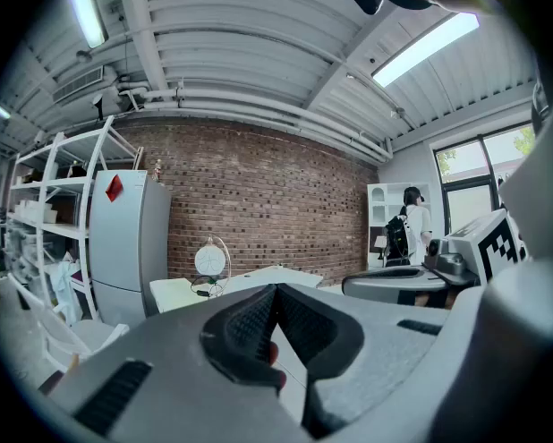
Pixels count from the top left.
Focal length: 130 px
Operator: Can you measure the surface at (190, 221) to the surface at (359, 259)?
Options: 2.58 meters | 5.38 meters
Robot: 2.58 meters
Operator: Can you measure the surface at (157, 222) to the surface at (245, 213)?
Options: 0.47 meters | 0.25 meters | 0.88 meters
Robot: 0.88 meters
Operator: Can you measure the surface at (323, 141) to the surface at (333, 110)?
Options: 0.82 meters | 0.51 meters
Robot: 0.51 meters
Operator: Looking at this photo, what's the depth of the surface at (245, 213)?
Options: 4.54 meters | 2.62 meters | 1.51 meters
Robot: 1.51 meters
